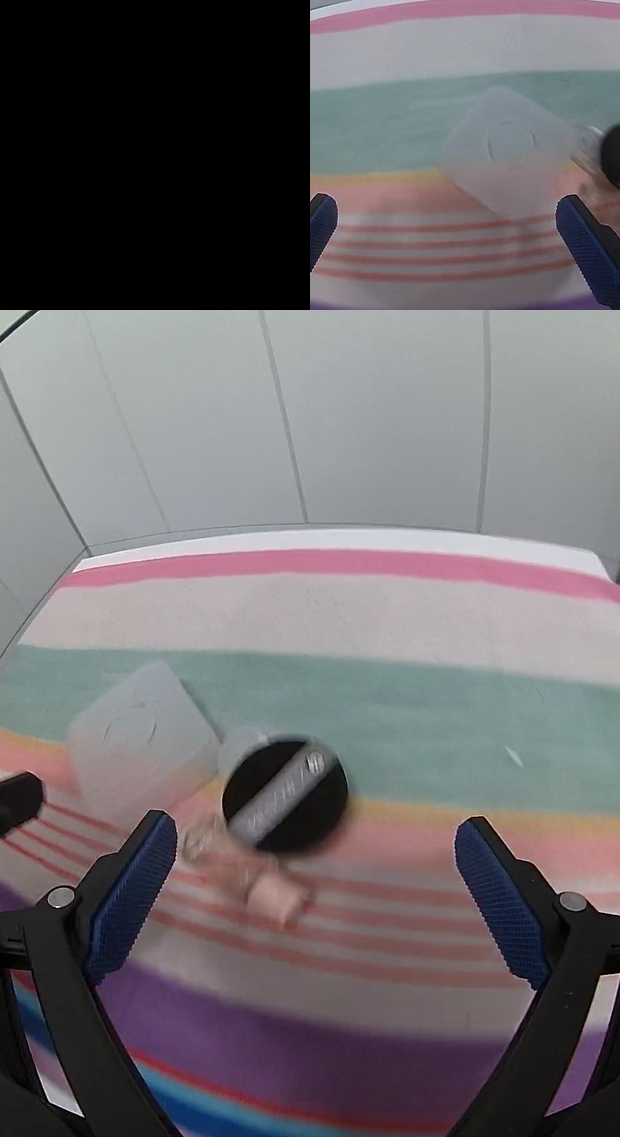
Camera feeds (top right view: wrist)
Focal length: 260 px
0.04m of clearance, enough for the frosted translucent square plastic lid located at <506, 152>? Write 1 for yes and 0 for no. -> 0
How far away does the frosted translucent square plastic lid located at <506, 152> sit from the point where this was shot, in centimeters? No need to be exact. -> 16
